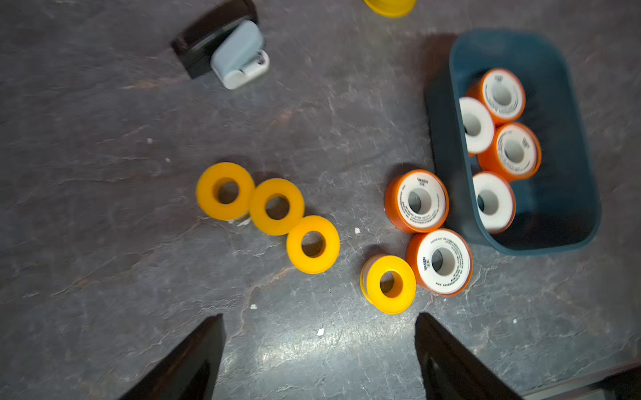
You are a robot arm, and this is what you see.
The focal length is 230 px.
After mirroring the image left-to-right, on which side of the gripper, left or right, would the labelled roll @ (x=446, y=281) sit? Left.
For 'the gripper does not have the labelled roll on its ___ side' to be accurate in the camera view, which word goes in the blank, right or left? Left.
